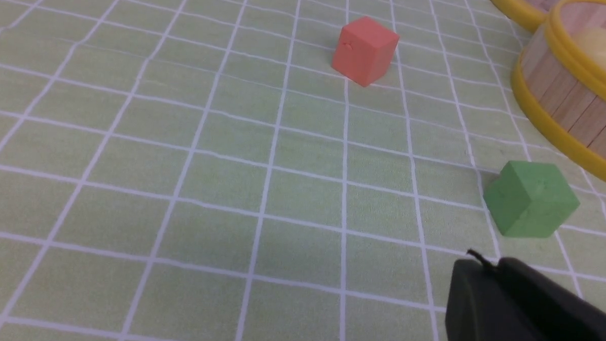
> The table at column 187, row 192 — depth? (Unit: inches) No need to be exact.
approximately 10in
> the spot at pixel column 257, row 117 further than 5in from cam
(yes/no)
yes
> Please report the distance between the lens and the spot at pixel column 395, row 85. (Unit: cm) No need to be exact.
approximately 36cm
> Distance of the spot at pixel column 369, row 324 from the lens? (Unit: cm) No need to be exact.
approximately 21cm
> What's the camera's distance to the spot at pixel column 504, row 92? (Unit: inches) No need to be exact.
approximately 16in
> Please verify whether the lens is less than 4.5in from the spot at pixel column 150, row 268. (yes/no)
no
